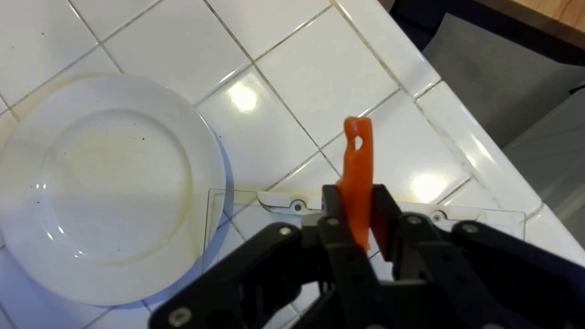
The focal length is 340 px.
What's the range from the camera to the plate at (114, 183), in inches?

It's 12.6 inches away.

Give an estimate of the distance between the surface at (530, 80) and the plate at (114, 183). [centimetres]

146.9 centimetres

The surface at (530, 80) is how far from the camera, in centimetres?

Around 127.2 centimetres.

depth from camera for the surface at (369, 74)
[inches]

Approximately 13.3 inches.

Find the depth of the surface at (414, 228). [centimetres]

12.3 centimetres.

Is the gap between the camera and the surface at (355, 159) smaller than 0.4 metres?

yes

